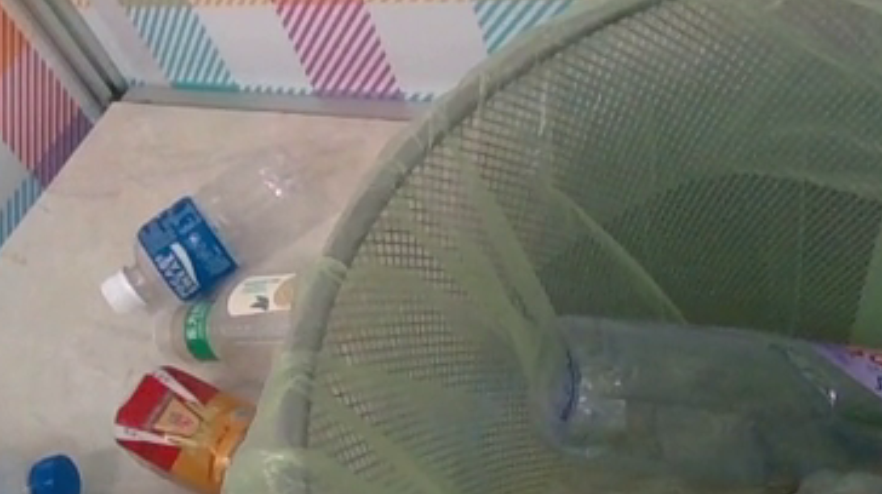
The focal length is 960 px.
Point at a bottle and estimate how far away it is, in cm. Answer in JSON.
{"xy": [248, 211], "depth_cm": 70.9}
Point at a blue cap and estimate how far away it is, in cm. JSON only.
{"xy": [54, 478], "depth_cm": 58.4}
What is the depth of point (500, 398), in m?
0.31
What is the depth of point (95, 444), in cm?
64.0
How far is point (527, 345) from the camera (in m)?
0.32
